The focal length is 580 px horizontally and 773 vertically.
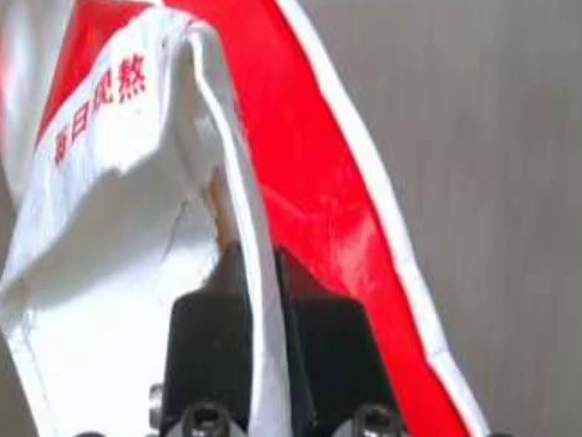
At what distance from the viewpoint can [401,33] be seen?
1.435ft

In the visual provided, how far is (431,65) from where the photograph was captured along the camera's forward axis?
42.2 cm

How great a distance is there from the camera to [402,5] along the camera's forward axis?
455 millimetres

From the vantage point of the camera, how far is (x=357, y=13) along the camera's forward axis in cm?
44.3

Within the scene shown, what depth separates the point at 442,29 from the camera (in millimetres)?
445

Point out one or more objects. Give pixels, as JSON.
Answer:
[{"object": "cup", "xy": [156, 163]}]

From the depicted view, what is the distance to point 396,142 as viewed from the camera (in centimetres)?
38.1
